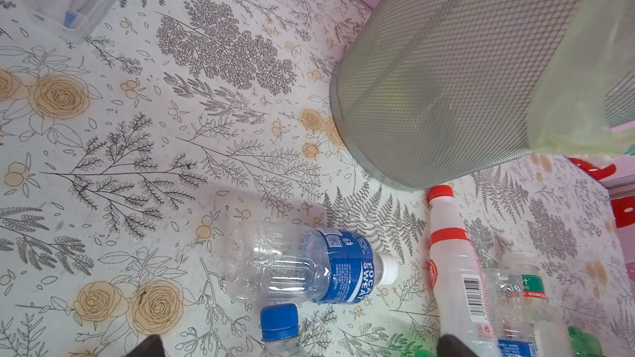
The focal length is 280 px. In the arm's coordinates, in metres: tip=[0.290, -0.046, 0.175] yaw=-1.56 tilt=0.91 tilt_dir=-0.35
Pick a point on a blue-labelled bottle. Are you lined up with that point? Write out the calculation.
Blue-labelled bottle: at (291, 263)
Spot straight below the gripper: (215, 325)
Error right in the picture ≈ 0.046 m
Error up in the picture ≈ 0.044 m
Picture right, in the arm's axes = (cos(yaw), sin(yaw)) = (cos(-1.56), sin(-1.56)) = (0.011, -1.000)
Picture up, in the arm's axes = (-sin(yaw), cos(yaw)) = (1.000, 0.011)
Move = error right * picture right + error up * picture up = 0.046 * (0.011, -1.000) + 0.044 * (1.000, 0.011) = (0.045, -0.046) m
Goal = tip + move = (0.290, -0.046) + (0.045, -0.046) = (0.335, -0.092) m
Distance to move = sqrt(0.045^2 + (-0.046)^2) = 0.064 m
Lined up (within 0.02 m)? 0.064 >= 0.02, so no
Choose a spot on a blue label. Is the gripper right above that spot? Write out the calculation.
Blue label: at (352, 267)
Spot straight below the gripper: (215, 325)
Error right in the picture ≈ 0.097 m
Error up in the picture ≈ 0.042 m
Picture right, in the arm's axes = (cos(yaw), sin(yaw)) = (cos(-1.56), sin(-1.56)) = (0.011, -1.000)
Picture up, in the arm's axes = (-sin(yaw), cos(yaw)) = (1.000, 0.011)
Move = error right * picture right + error up * picture up = 0.097 * (0.011, -1.000) + 0.042 * (1.000, 0.011) = (0.043, -0.097) m
Goal = tip + move = (0.290, -0.046) + (0.043, -0.097) = (0.333, -0.143) m
Distance to move = sqrt(0.043^2 + (-0.097)^2) = 0.106 m
Lined up (within 0.02 m)? 0.106 >= 0.02, so no
